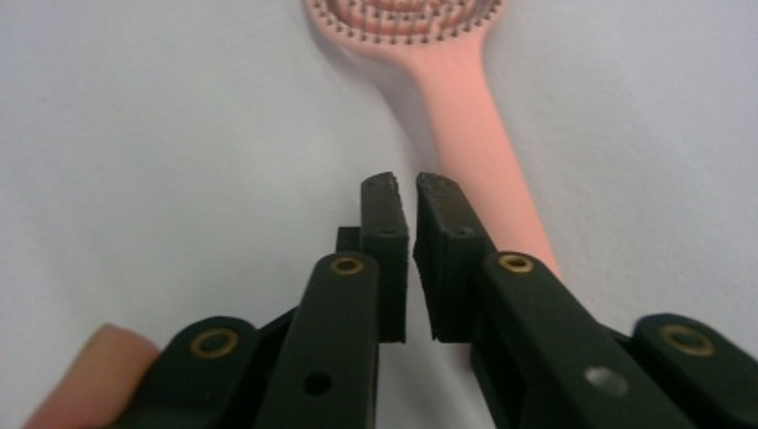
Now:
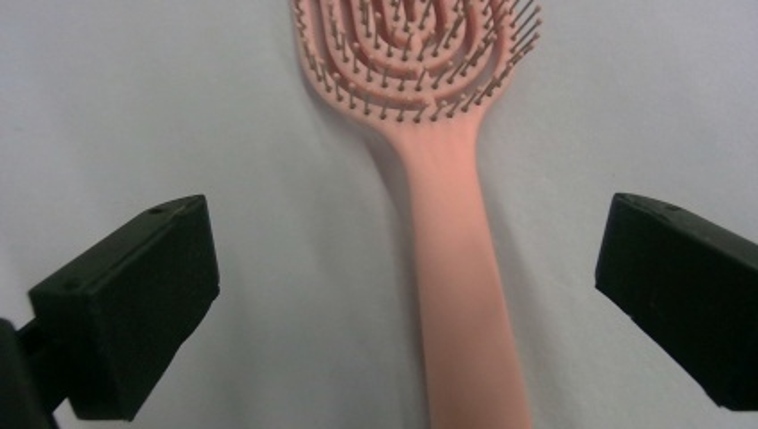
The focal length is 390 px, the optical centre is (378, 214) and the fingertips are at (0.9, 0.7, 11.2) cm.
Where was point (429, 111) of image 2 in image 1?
[435, 33]
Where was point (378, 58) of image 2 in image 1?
[383, 0]
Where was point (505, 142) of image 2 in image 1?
[505, 73]
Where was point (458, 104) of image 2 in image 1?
[460, 26]
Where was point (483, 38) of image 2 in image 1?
out of view
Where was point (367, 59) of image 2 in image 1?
[373, 3]
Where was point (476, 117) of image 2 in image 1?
[478, 35]
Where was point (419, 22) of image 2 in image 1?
out of view
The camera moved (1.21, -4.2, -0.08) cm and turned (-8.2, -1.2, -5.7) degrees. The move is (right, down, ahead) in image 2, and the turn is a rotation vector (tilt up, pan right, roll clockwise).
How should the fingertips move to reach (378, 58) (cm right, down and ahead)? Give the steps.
Match in image 1: (383, 0)
Lens distortion: small
Corrected for the turn = (383, 0) rotated by (8.2, 1.2, 5.7) degrees = (418, -77)
Shift in y = -77 - 58 = -135 px
Pixels from centre = -77 - 214 = -291 px
Depth = (focal length * move down - pixels from centre * move ahead) / shift = (390 * (-4.2) - (-291) * (-0.08)) / (-135) = (-1638 - 23.28) / (-135) = -1661.28 / (-135) = 12.3 cm
Right of the camera = (x - centre x) * depth / focal length = (378 - 378) * 12.3 / 390 = 0.0 cm
Down from the camera = (y - centre y) * depth / focal length = (58 - 214) * 12.3 / 390 = -4.9 cm
Offset = (right, down, depth) - fingertips = (0.0, -4.9, 12.3) - (0.9, 0.7, 11.2) = (-0.9, -5.6, 1.1) cm
Would the fingertips close on that exact spot? no
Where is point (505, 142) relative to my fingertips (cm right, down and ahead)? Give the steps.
Match in image 1: (505, 73)
Lens distortion: small
Corrected for the turn = (505, 73) rotated by (8.2, 1.2, 5.7) degrees = (540, 20)
Shift in y = 20 - 142 = -122 px
Pixels from centre = 20 - 214 = -194 px
Depth = (focal length * move down - pixels from centre * move ahead) / shift = (390 * (-4.2) - (-194) * (-0.08)) / (-122) = (-1638 - 15.52) / (-122) = -1653.52 / (-122) = 13.6 cm
Right of the camera = (x - centre x) * depth / focal length = (505 - 378) * 13.6 / 390 = 4.4 cm
Down from the camera = (y - centre y) * depth / focal length = (142 - 214) * 13.6 / 390 = -2.5 cm
Offset = (right, down, depth) - fingertips = (4.4, -2.5, 13.6) - (0.9, 0.7, 11.2) = (3.5, -3.2, 2.4) cm
Would the fingertips close on that exact spot? no
